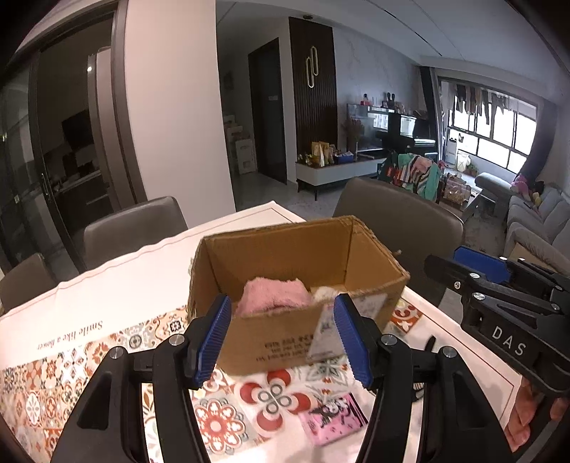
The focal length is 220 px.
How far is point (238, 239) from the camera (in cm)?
30.5
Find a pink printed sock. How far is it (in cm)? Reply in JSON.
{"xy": [333, 419], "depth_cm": 18.6}
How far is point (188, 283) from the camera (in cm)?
43.3
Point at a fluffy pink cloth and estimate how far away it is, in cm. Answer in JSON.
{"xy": [273, 294], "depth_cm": 31.0}
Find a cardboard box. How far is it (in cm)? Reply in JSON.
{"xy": [267, 341], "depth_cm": 21.3}
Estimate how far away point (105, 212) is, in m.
2.405
